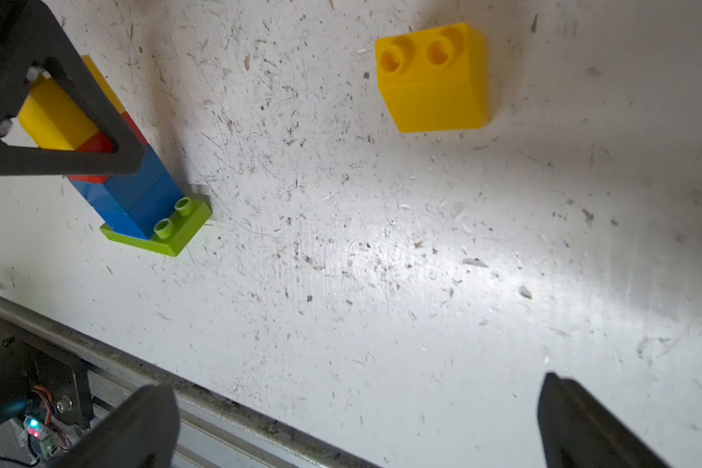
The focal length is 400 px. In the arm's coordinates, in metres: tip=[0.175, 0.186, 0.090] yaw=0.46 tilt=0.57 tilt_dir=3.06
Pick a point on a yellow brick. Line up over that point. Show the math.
Yellow brick: pixel (430, 63)
Where the gripper would land: (449, 276)
Error right in the image ≈ -0.001 m
Error up in the image ≈ 0.077 m
Image right, in the arm's axes = (cos(yaw), sin(yaw)) = (cos(0.46), sin(0.46)) = (0.896, 0.444)
Image up, in the arm's axes = (-sin(yaw), cos(yaw)) = (-0.444, 0.896)
Move = error right * image right + error up * image up = -0.001 * (0.896, 0.444) + 0.077 * (-0.444, 0.896) = (-0.035, 0.069) m
New position = tip + move = (0.175, 0.186) + (-0.035, 0.069) = (0.140, 0.255) m
Distance to move = sqrt((-0.035)^2 + 0.069^2) = 0.077 m
Lined up before moving (within 0.02 m)? 0.077 >= 0.02, so no
